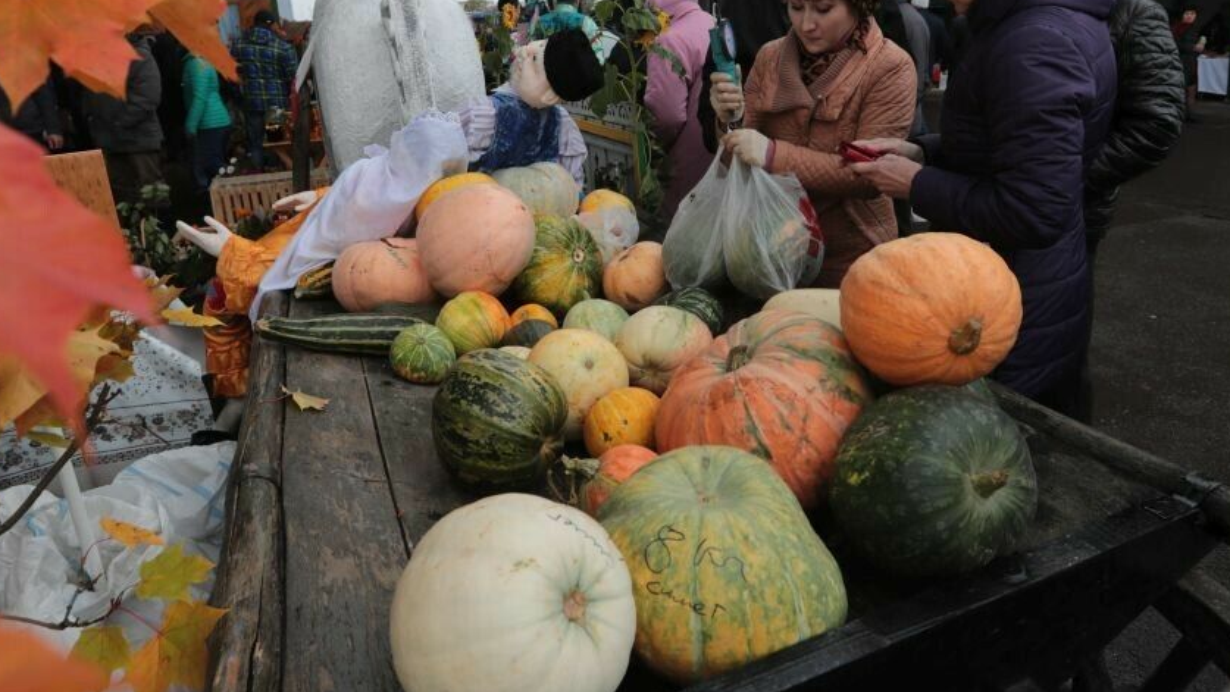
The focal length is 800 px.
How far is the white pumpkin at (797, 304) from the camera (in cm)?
197.6
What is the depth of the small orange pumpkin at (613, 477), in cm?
156.9
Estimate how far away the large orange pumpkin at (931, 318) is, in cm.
144.6
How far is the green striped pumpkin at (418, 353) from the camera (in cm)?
226.2
